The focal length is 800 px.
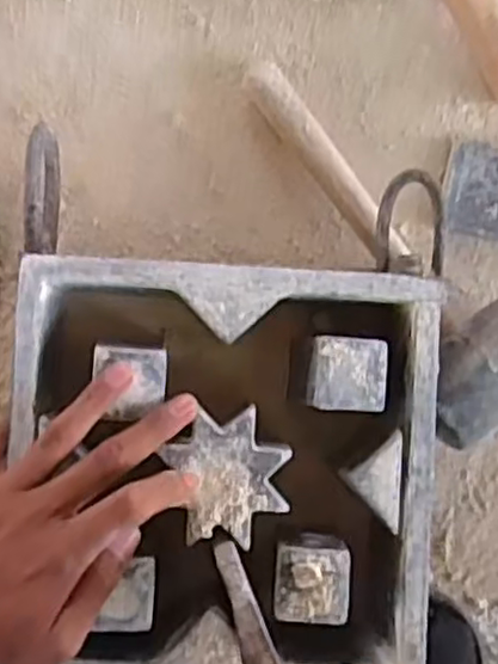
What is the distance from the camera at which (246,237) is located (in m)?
0.57

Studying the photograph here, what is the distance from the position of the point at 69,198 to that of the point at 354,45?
0.764 ft

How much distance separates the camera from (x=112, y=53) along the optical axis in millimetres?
575

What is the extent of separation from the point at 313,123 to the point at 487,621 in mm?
372

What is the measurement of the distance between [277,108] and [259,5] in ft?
0.29

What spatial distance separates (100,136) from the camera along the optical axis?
0.57 m

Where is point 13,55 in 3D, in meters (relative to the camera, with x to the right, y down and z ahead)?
(-0.167, -0.196, 0.570)

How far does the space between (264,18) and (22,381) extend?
32.4 centimetres

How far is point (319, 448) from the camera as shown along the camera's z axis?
20.30 inches

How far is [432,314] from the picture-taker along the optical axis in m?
0.44

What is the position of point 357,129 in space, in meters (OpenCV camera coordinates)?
(0.078, -0.145, 0.579)

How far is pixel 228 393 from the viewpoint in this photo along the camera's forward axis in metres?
0.51

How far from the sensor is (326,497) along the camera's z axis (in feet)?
1.68

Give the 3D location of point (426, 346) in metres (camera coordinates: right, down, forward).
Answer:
(0.097, 0.008, 0.437)

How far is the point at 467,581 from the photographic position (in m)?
0.57

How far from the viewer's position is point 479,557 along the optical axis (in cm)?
57.3
